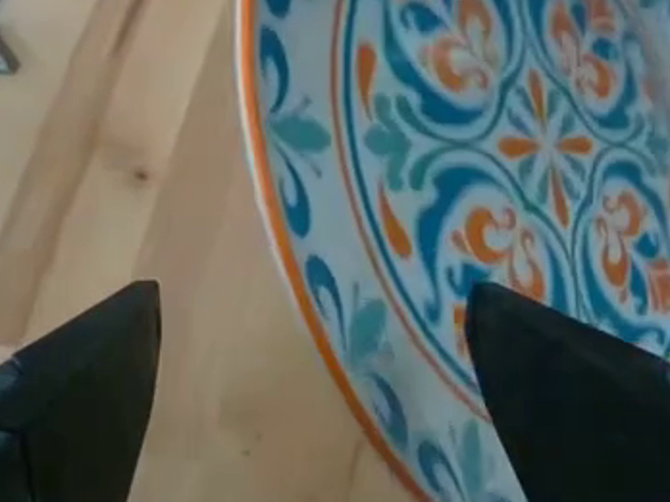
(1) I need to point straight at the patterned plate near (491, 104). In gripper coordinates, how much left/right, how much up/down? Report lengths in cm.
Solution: right: 4.7 centimeters, up: 2.4 centimeters
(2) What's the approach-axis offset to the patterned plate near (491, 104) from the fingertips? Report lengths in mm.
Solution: approx. 57 millimeters
